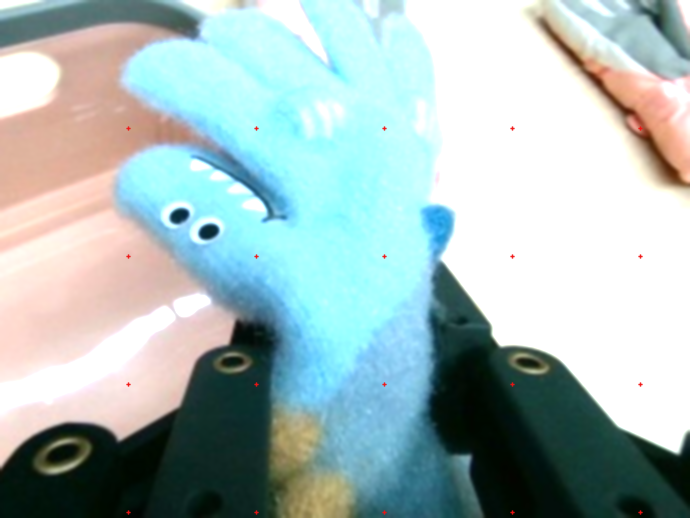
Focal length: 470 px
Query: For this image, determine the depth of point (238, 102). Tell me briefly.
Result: That's 9.4 cm.
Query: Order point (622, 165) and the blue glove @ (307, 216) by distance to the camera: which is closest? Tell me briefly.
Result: It looks like the blue glove @ (307, 216) is nearer.
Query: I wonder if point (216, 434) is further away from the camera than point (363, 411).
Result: No
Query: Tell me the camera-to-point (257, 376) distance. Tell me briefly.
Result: 7.0 cm, roughly.
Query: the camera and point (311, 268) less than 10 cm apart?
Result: Yes
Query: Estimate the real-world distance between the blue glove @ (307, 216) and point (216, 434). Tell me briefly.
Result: About 4.3 cm.
